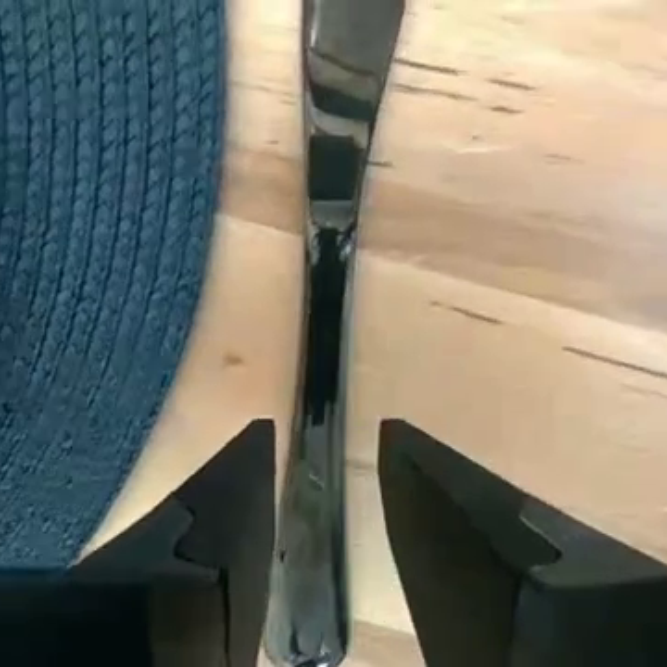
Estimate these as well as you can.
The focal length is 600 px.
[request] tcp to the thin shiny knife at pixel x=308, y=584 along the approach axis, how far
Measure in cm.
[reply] approximately 1.9 cm
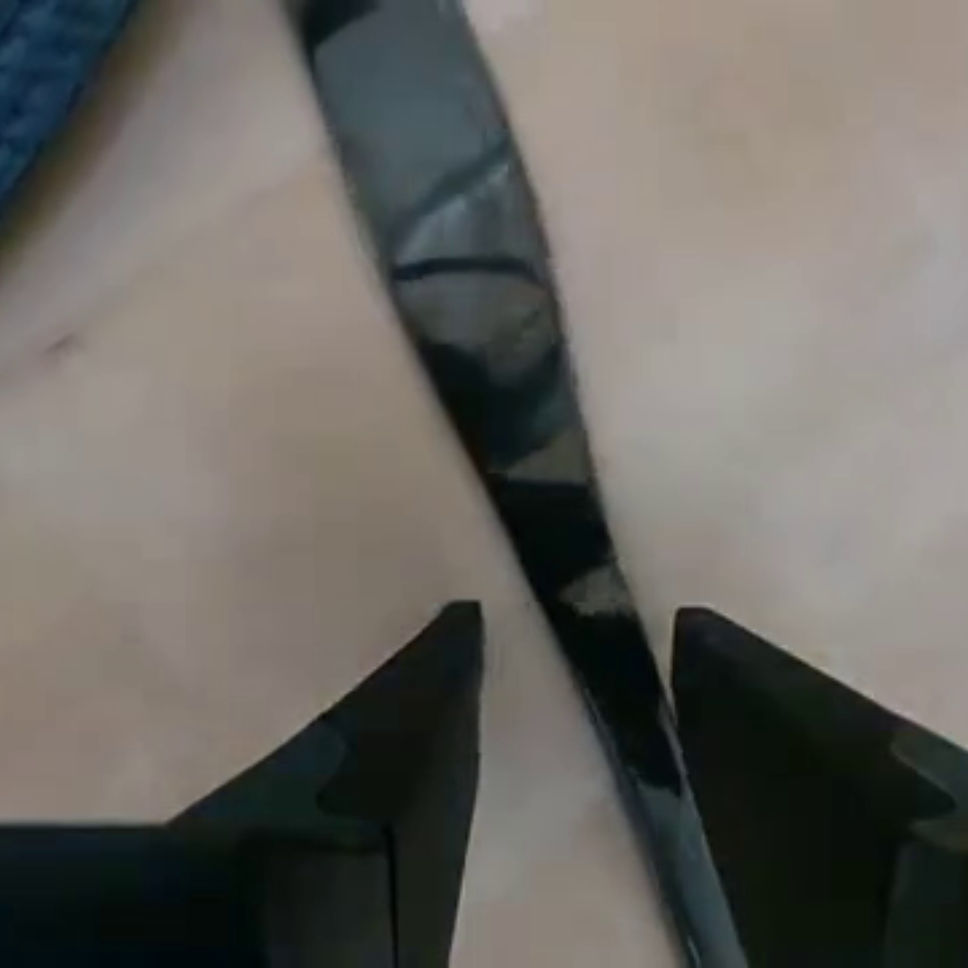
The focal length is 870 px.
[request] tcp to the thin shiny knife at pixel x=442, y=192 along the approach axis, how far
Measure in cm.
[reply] approximately 1.6 cm
